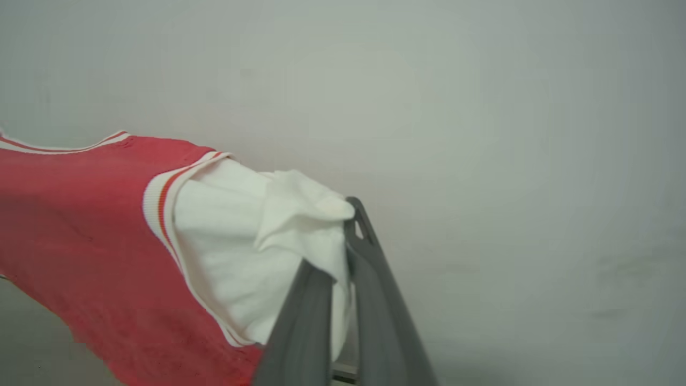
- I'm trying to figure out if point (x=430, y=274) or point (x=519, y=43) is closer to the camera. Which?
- Point (x=519, y=43) is closest.
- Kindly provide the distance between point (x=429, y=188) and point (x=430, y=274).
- Roughly 0.135 meters.
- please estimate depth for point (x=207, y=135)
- Maybe 0.286 meters.
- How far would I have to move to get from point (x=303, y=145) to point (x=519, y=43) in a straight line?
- Estimated: 0.209 meters.
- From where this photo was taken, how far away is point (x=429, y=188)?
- Close to 0.283 meters.
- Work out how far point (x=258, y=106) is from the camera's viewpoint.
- The camera is 0.261 meters from point (x=258, y=106).
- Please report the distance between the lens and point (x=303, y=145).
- Depth: 0.276 meters.
